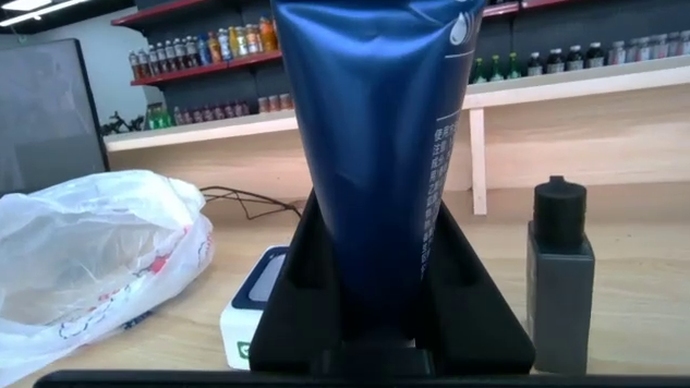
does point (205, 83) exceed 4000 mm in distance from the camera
No
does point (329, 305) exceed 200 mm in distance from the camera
No
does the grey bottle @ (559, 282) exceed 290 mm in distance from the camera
No
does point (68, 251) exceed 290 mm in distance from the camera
Yes
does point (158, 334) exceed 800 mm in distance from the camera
No
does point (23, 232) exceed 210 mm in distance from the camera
Yes
